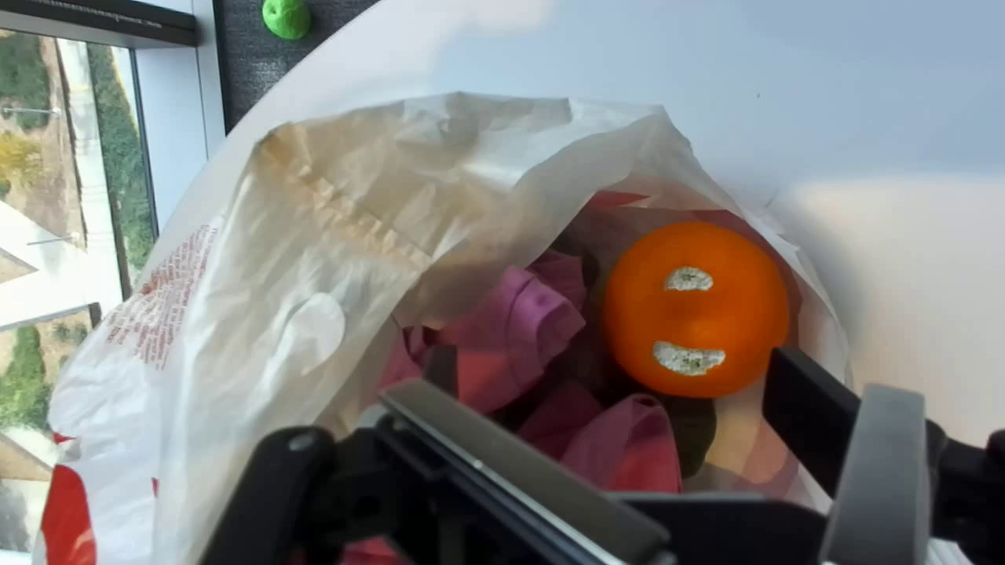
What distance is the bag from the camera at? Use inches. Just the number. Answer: 7.2
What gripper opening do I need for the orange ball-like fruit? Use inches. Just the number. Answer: 2.9
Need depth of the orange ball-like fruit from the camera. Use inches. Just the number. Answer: 8.8
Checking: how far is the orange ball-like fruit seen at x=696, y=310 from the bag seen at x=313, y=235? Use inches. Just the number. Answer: 5.6
